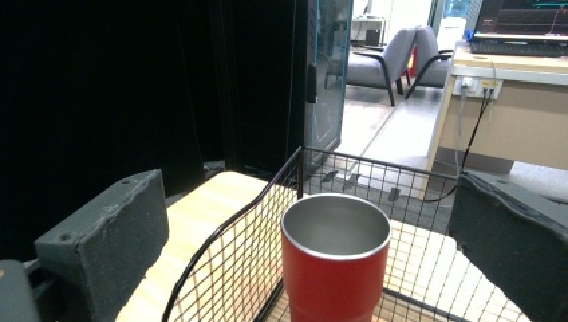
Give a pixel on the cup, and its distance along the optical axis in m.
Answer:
(335, 269), 0.191 m

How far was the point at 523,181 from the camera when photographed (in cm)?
173.9

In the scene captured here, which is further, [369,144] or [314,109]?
[369,144]

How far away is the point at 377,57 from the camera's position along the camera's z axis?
9.823ft

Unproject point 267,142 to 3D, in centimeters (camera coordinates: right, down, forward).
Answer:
(-8.1, -8.9, 146.4)

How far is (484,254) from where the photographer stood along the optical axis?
7.7 cm

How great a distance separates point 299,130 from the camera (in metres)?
1.42

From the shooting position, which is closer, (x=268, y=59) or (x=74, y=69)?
(x=74, y=69)

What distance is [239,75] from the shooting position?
138.1cm

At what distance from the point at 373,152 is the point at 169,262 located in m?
1.88

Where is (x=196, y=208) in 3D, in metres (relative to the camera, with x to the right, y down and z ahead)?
(-0.142, 0.078, 0.476)

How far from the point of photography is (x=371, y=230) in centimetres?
24.9

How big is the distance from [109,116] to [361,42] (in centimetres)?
445.1

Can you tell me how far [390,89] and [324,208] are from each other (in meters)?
3.07

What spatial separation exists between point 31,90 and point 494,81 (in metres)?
1.64

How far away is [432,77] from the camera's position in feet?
10.28

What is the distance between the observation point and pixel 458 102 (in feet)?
4.26

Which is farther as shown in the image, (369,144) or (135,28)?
(369,144)
